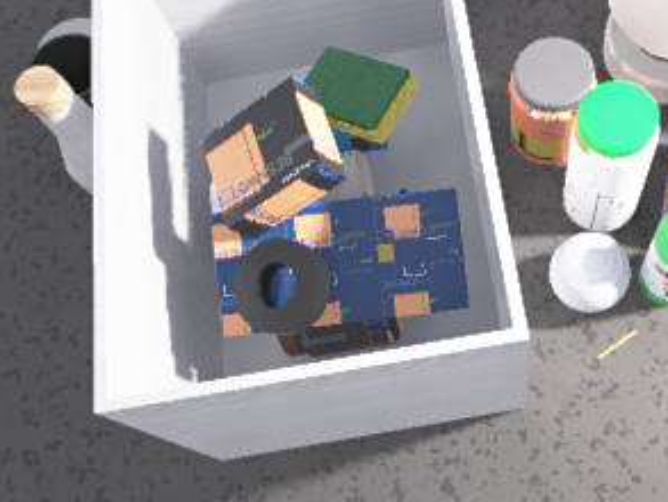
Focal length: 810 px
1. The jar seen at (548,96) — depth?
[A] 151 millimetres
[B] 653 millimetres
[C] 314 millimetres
[B] 653 millimetres
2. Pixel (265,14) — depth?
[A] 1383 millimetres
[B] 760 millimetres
[B] 760 millimetres
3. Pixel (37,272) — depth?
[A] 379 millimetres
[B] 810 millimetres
[B] 810 millimetres
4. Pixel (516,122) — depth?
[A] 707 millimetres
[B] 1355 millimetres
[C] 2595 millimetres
[A] 707 millimetres
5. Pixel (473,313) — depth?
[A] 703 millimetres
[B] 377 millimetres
[A] 703 millimetres
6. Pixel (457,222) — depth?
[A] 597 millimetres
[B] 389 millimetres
[A] 597 millimetres
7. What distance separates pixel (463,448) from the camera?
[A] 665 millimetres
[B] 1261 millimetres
[A] 665 millimetres
